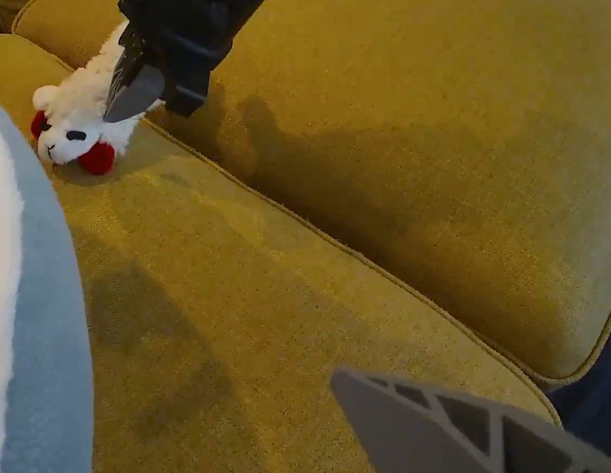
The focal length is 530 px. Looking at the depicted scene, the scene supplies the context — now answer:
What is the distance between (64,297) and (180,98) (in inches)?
6.99

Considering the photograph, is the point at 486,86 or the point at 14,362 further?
the point at 486,86

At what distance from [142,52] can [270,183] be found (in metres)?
0.177

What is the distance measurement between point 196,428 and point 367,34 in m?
0.414

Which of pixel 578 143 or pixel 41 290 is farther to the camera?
pixel 578 143

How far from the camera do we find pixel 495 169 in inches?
18.04

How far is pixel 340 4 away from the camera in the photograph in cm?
57.2

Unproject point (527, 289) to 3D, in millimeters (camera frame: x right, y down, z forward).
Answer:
(165, 39, 421)

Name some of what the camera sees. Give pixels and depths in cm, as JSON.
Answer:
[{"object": "dog bed", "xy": [48, 294], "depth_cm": 16.5}]

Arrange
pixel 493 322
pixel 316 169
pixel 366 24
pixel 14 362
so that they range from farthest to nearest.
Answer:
pixel 366 24 → pixel 316 169 → pixel 493 322 → pixel 14 362

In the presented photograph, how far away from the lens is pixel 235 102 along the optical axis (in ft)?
1.592

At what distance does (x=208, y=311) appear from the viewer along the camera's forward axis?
0.352 metres

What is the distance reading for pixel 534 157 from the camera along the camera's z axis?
472 mm

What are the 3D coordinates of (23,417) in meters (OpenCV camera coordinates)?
(-0.079, 0.054, 0.138)

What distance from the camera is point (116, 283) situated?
1.153 feet

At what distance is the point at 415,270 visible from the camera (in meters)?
0.438

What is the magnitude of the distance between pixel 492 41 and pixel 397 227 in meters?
0.247

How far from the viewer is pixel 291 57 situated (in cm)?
51.2
